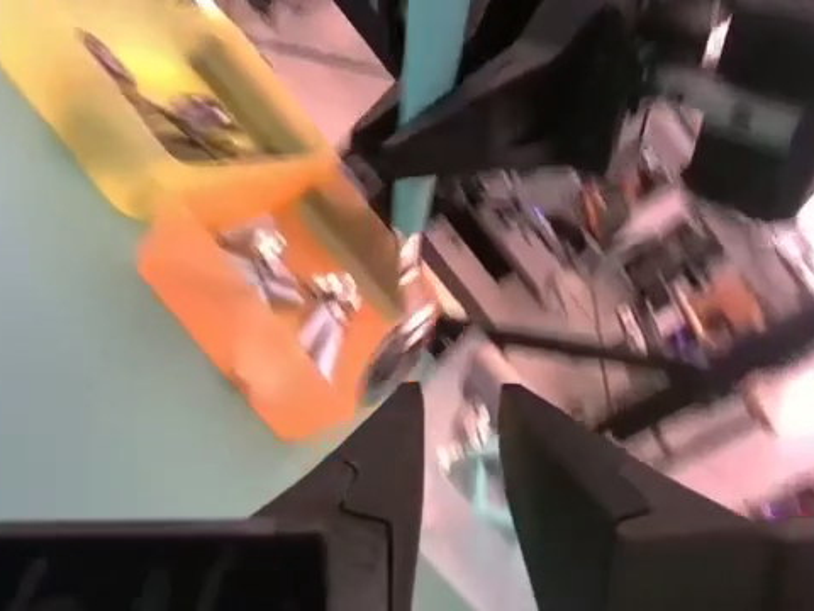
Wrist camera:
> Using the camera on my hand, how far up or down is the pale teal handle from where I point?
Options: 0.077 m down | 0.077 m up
0.077 m up
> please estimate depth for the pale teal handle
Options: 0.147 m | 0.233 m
0.147 m
